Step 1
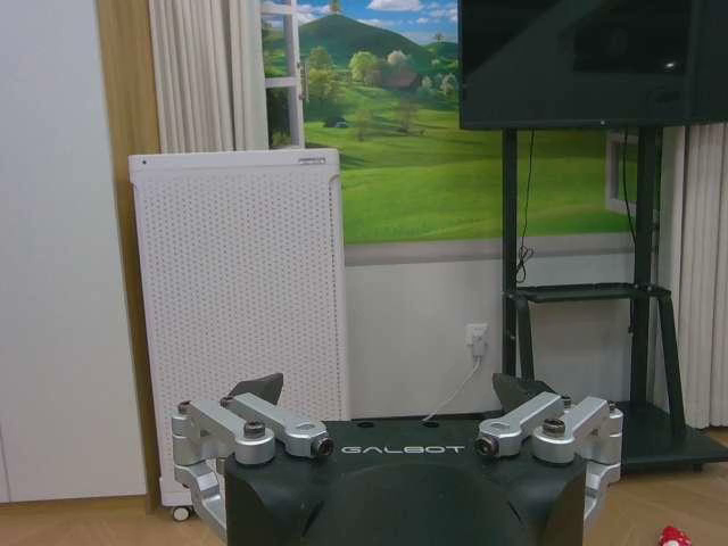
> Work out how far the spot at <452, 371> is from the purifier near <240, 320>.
0.95 meters
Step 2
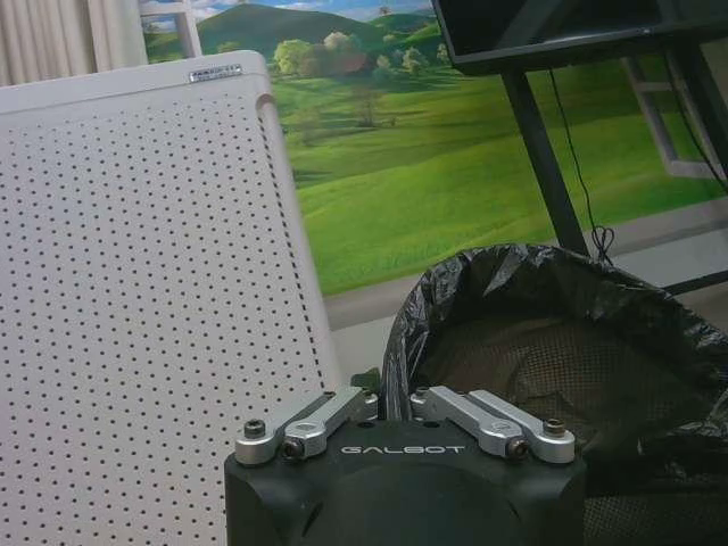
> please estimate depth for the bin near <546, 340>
0.28 meters
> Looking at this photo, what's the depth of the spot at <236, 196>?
0.57 meters
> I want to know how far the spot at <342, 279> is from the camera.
1.09 meters
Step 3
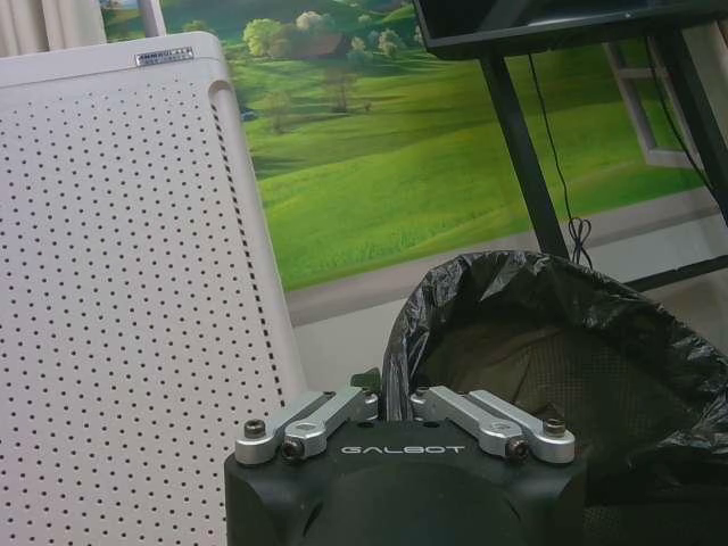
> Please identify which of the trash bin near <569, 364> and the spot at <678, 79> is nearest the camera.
The trash bin near <569, 364>
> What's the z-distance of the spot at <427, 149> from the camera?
1.14 meters
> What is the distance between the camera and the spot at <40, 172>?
0.52 meters
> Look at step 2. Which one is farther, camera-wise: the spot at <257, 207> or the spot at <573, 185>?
The spot at <573, 185>
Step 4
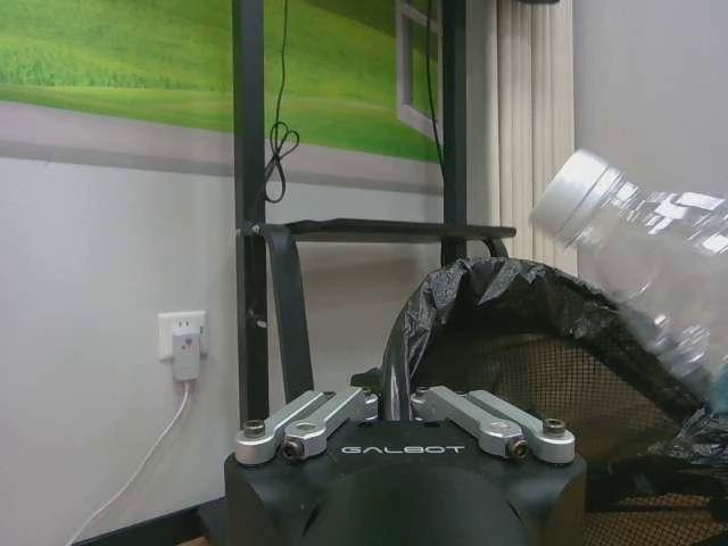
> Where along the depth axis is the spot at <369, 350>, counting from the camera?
1.06 meters
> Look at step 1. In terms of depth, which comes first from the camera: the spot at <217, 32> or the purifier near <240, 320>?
The purifier near <240, 320>
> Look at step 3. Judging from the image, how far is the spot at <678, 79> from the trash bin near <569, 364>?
1.24 meters
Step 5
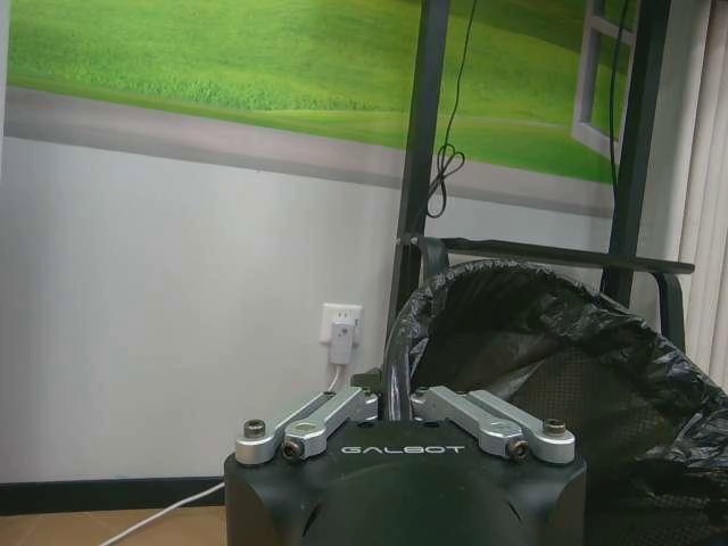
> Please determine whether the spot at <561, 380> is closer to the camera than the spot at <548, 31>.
Yep
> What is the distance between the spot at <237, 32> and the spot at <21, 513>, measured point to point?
0.98 meters
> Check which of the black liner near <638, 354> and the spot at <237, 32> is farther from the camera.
The spot at <237, 32>
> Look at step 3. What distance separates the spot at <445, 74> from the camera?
1.19 meters
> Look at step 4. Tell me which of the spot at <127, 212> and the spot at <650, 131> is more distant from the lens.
The spot at <650, 131>
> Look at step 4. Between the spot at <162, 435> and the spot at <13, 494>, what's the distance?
0.22 meters
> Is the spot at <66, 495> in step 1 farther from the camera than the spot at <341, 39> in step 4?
Yep
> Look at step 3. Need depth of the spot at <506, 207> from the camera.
1.14 meters
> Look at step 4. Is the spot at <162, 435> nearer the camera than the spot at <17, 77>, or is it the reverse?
The spot at <17, 77>
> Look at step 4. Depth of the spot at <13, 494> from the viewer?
0.69 meters
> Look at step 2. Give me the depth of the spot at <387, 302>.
1.09 meters
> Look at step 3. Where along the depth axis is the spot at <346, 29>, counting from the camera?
1.17 meters
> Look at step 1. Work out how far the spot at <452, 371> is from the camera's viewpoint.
1.82 meters
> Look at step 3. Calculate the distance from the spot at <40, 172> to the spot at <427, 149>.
0.85 meters
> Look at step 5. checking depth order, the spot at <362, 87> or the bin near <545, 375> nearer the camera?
The bin near <545, 375>
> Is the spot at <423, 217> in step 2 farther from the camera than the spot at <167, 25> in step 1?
Nope
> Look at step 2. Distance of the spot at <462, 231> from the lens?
1.14 meters
